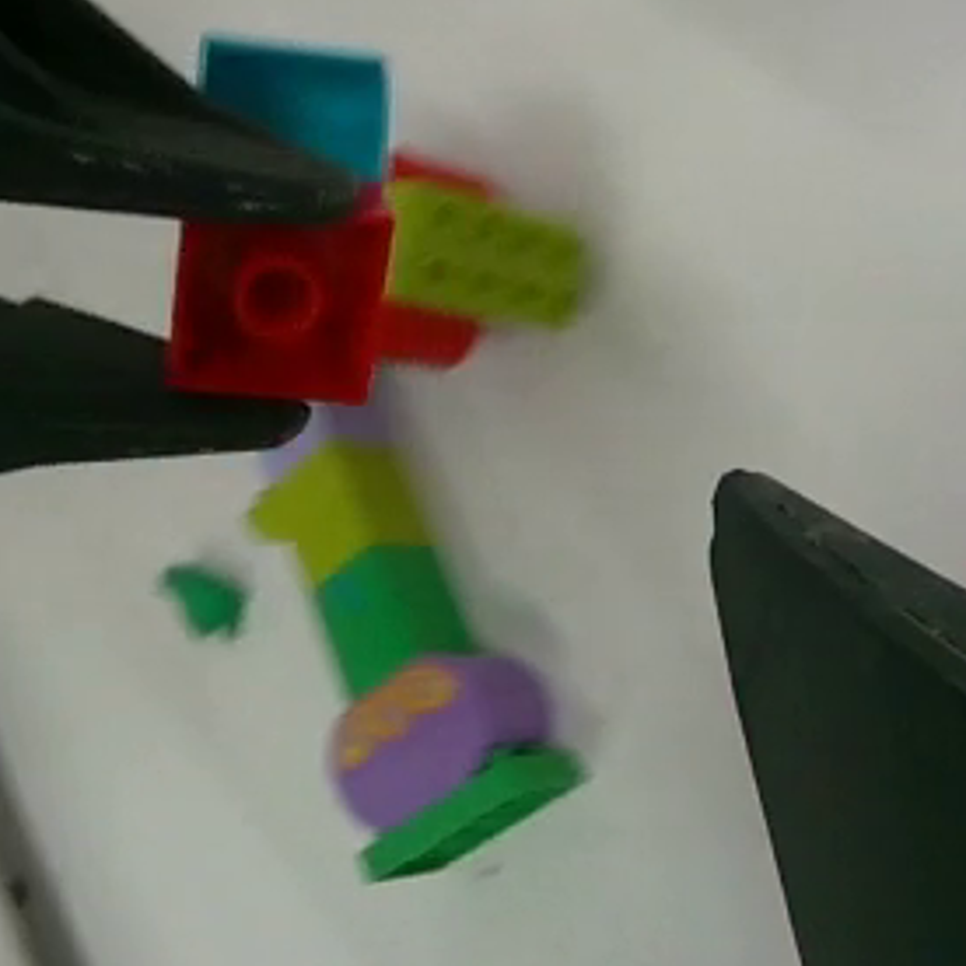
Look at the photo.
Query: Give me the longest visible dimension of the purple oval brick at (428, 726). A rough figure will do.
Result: About 7 cm, I think.
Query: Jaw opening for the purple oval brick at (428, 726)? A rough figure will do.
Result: I'd put it at 4 cm.
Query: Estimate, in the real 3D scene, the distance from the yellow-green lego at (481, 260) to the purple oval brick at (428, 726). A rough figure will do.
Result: Roughly 13 cm.
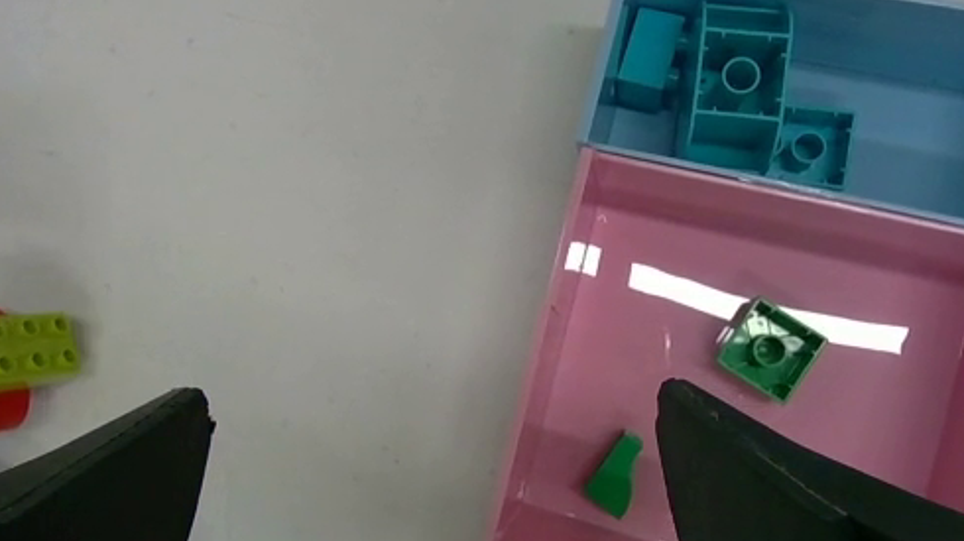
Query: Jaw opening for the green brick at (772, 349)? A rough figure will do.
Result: I'd put it at 3 cm.
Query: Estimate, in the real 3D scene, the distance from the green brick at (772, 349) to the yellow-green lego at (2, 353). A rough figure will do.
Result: Roughly 34 cm.
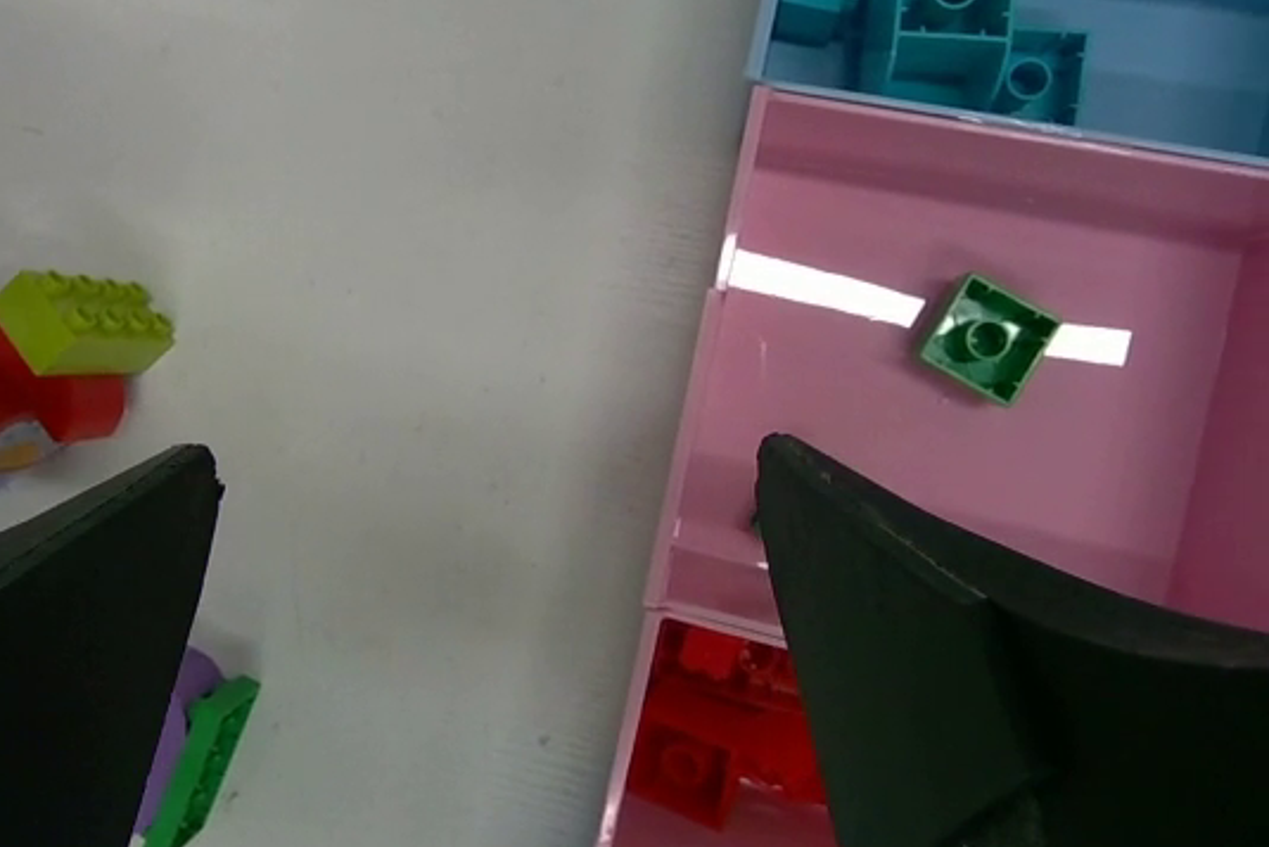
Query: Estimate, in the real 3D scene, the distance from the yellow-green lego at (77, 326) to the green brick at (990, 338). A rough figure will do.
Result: Roughly 30 cm.
